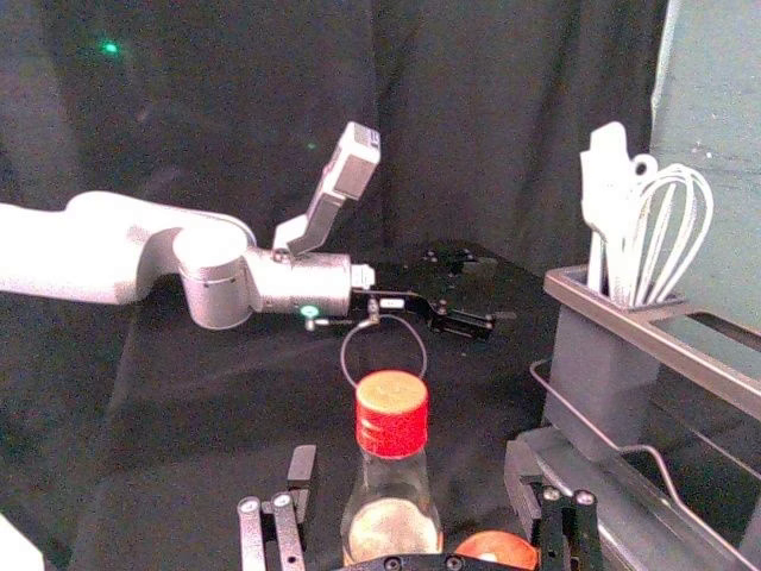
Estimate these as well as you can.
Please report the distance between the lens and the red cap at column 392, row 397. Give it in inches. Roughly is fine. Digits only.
7
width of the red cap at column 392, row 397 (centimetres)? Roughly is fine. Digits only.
3
